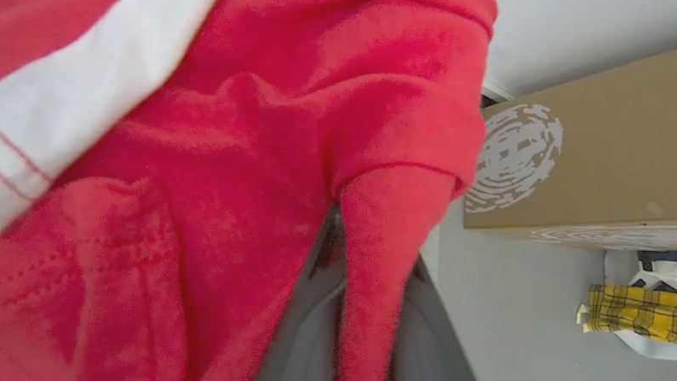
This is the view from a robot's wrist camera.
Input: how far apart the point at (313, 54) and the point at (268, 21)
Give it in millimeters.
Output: 13
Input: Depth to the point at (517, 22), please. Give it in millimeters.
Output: 612
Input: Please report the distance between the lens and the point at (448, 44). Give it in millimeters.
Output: 93
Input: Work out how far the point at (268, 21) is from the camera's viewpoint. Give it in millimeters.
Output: 96
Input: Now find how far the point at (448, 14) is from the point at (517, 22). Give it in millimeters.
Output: 612
